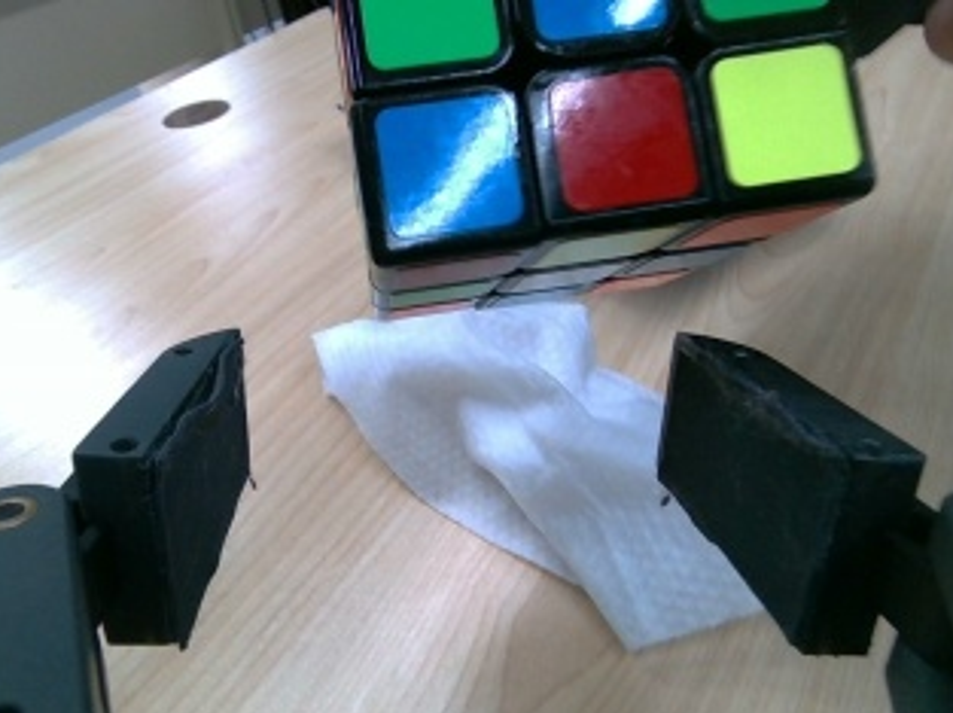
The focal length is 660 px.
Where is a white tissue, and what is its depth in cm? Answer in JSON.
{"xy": [509, 428], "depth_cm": 21.1}
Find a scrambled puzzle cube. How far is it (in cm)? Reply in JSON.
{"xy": [598, 138], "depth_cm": 8.9}
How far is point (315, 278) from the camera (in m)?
0.291
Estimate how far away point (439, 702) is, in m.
0.153
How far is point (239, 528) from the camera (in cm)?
19.8
